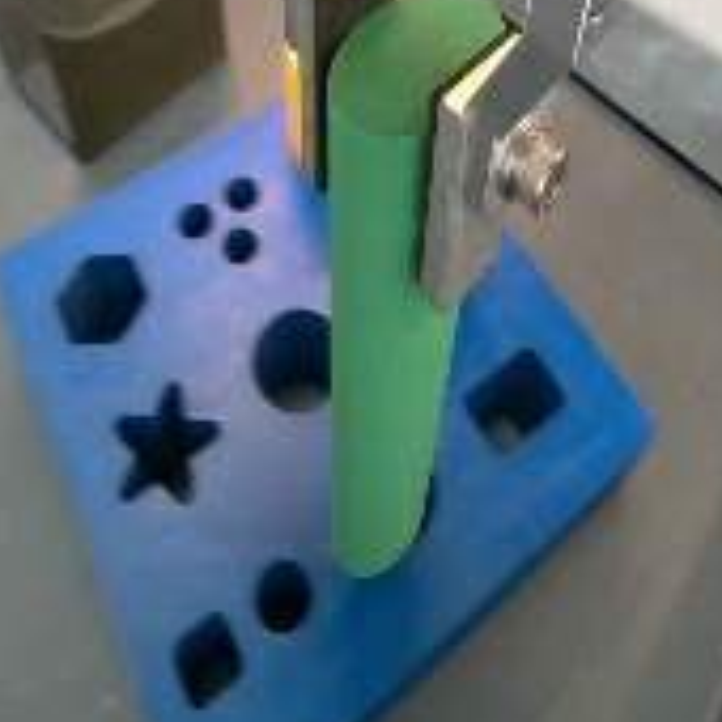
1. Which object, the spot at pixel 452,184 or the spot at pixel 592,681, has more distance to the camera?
The spot at pixel 592,681.
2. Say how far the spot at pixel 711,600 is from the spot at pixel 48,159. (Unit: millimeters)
419 mm.
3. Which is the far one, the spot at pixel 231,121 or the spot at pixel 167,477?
The spot at pixel 231,121.
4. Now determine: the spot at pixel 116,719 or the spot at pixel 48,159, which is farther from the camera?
The spot at pixel 48,159.
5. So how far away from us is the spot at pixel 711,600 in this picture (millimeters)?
321 mm.
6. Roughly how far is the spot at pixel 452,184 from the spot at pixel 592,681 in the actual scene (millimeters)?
245 mm.
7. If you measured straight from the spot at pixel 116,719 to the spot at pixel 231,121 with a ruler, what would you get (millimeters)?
281 mm.
